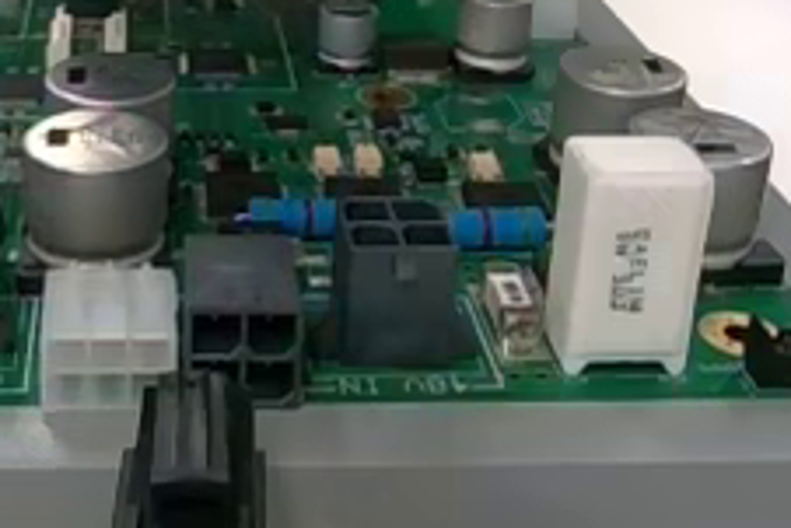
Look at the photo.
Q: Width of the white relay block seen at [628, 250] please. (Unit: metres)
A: About 0.016 m across.
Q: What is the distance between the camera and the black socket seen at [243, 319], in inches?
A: Depth: 5.8 in.
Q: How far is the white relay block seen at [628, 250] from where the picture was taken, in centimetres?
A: It's 14.6 cm away.
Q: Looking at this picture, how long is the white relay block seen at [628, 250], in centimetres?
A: Roughly 2.5 cm at its longest.
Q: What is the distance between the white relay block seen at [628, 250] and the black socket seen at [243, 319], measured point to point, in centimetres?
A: Close to 4.2 cm.
